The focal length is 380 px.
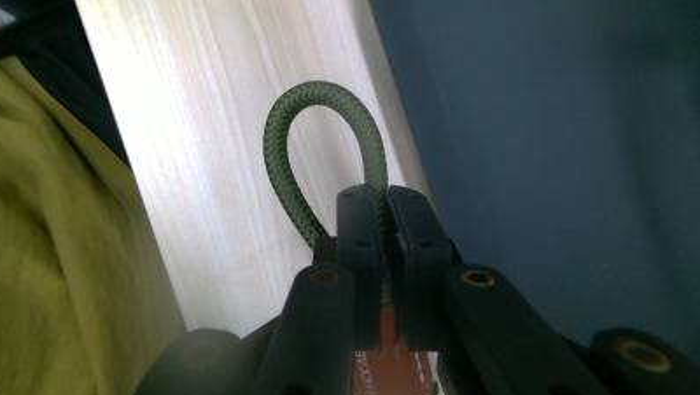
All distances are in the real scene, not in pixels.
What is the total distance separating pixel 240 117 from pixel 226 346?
0.468 ft

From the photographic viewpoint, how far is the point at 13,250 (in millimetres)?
227

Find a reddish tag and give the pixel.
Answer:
[394,369]

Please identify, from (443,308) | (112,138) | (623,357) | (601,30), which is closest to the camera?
(623,357)

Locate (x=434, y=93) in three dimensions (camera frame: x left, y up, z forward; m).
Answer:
(-0.038, 0.047, 0.172)

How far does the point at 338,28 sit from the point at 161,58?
0.087 metres

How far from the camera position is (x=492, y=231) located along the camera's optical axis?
17.5 centimetres

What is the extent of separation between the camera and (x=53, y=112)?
0.866 ft

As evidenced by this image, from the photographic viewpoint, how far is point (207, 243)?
0.623 ft

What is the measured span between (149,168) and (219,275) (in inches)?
2.53

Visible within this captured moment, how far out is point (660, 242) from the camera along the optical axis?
16.8 cm

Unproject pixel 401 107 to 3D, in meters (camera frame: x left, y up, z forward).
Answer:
(-0.023, 0.041, 0.174)

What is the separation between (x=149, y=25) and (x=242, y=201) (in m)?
0.097

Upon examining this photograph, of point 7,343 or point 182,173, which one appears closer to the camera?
point 182,173

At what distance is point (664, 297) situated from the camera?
0.171m

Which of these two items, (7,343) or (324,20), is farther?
(7,343)

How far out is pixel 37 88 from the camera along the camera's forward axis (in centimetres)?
26.7

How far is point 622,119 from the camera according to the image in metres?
0.165
